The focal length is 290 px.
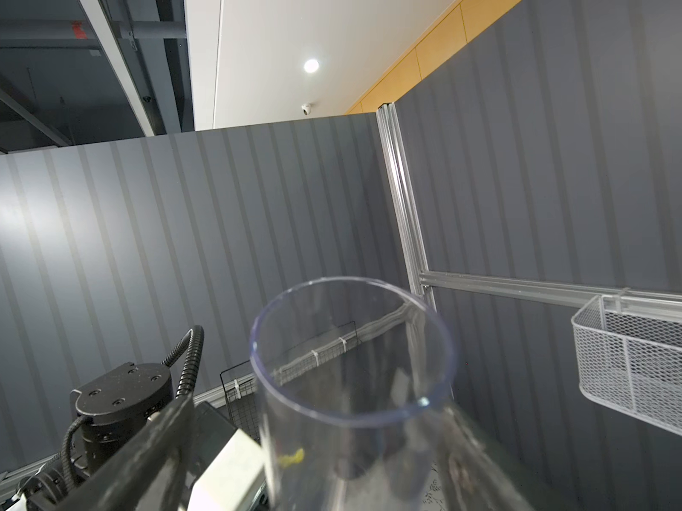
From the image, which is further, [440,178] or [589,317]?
[440,178]

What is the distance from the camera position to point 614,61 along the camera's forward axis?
1.433 feet

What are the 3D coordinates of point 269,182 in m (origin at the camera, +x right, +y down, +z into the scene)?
(-0.181, -0.171, 0.692)

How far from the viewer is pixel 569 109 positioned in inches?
19.41

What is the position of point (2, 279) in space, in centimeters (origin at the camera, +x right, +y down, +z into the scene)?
(-62.9, 4.3, 47.2)

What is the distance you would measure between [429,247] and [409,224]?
8.3 cm

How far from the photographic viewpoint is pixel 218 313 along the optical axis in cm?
64.2

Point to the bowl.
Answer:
(353, 398)

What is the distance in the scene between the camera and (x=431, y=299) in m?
0.883

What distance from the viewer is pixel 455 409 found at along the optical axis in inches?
3.47

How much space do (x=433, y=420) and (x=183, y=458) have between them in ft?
0.239

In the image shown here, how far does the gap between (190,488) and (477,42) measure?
0.752 meters

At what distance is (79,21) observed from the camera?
5.318ft

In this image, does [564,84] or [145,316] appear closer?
[564,84]

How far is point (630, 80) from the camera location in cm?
42.8

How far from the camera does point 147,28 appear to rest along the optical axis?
1805 millimetres

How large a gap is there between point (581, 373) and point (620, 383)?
4.5cm
